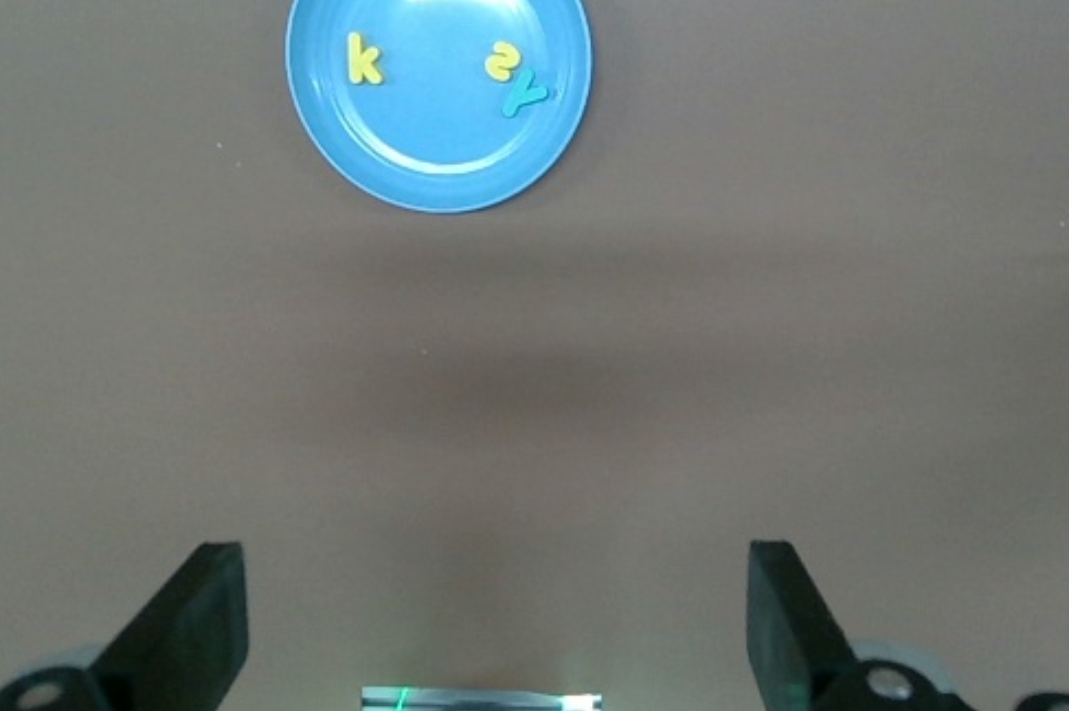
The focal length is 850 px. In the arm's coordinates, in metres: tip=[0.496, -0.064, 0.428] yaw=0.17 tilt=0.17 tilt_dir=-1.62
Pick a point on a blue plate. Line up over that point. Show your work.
Blue plate: pixel (437, 150)
Going straight down, the gripper lands at: (561, 166)
Error right in the image ≈ -0.084 m
Error up in the image ≈ 0.014 m
Image right, in the arm's axes = (cos(yaw), sin(yaw)) = (cos(0.17), sin(0.17)) = (0.986, 0.169)
Image up, in the arm's axes = (-sin(yaw), cos(yaw)) = (-0.169, 0.986)
Move = error right × image right + error up × image up = -0.084 × (0.986, 0.169) + 0.014 × (-0.169, 0.986) = (-0.085, 0.000) m
Target = tip + move = (0.496, -0.064) + (-0.085, 0.000) = (0.411, -0.064) m
Length of the move = √((-0.085)² + 0.000²) = 0.085 m
Lined up to begin with (within 0.02 m)? 0.085 ≥ 0.02, so no
